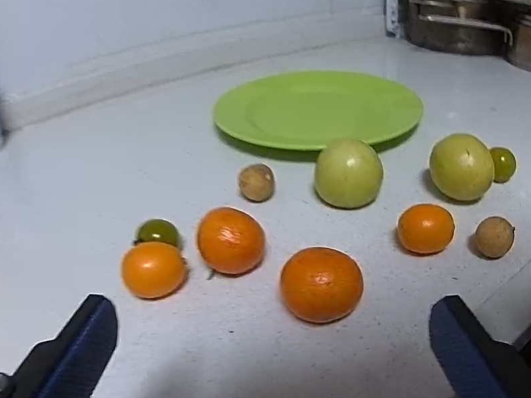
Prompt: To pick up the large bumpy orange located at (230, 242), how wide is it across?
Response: 3.9 cm.

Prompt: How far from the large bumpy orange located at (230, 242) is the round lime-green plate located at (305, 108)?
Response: 26.2 cm.

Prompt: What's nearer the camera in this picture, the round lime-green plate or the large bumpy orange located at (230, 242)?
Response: The large bumpy orange.

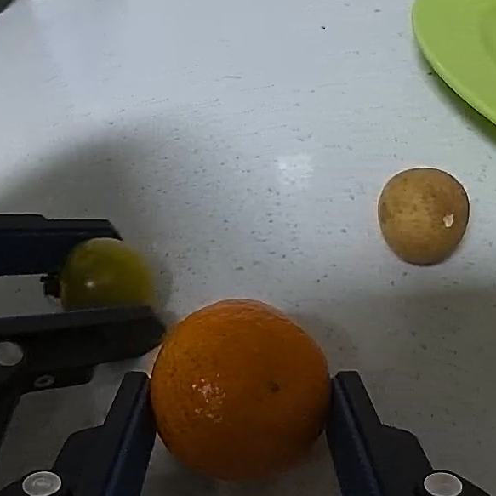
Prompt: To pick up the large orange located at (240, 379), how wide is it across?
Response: 3.8 cm.

